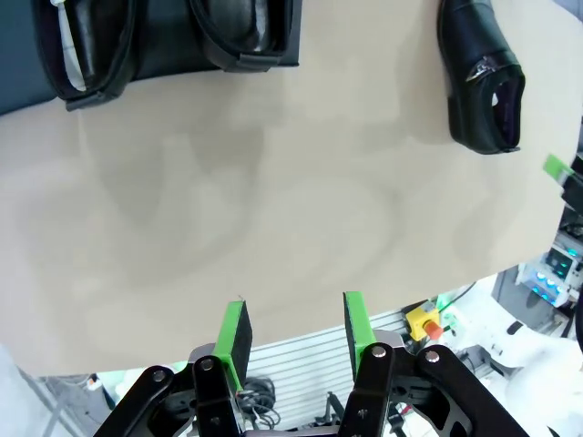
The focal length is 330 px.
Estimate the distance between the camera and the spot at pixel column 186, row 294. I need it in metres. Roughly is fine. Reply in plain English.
The spot at pixel column 186, row 294 lies at roughly 0.41 metres from the camera.
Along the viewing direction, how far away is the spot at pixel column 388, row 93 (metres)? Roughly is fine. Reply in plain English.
Along the camera's viewing axis, the spot at pixel column 388, row 93 is 0.38 metres out.
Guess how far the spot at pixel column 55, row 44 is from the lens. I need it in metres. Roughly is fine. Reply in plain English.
In this image, the depth of the spot at pixel column 55, row 44 is roughly 0.16 metres.
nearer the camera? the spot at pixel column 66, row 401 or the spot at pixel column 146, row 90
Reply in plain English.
In this photo, of the spot at pixel column 66, row 401 and the spot at pixel column 146, row 90, the one closer to the camera is the spot at pixel column 146, row 90.
